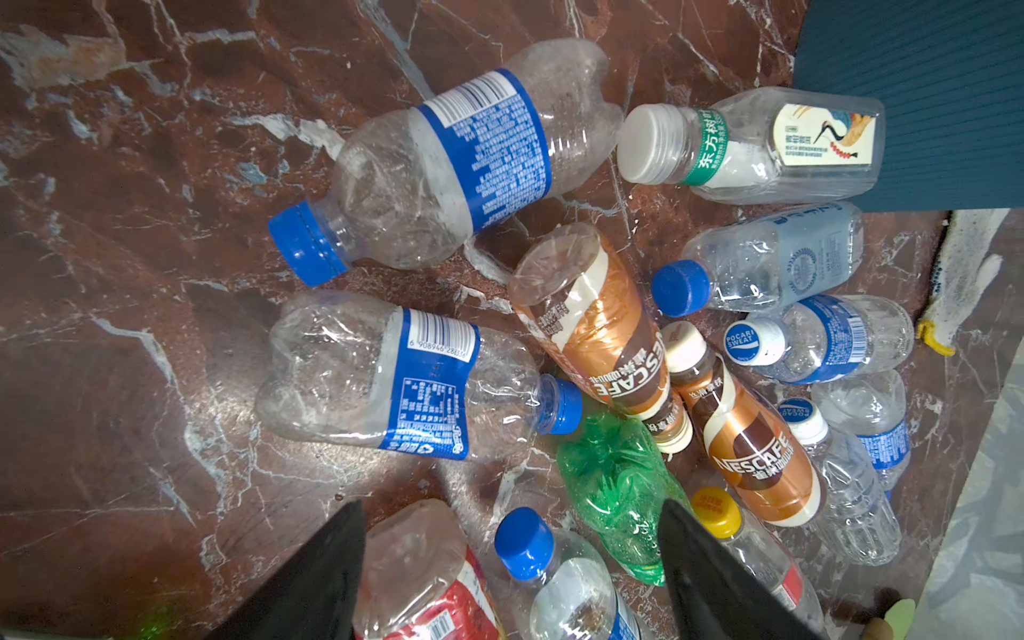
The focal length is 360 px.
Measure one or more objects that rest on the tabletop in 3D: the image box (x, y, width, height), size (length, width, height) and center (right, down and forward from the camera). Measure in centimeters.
- clear plastic bottle: [270, 39, 352, 247]; [14.7, 5.4, 6.2]; [-2.9, -6.1, 16.4] cm
- clear plastic bottle: [255, 290, 327, 172]; [15.1, 5.5, 5.5]; [-3.1, 2.8, 18.0] cm

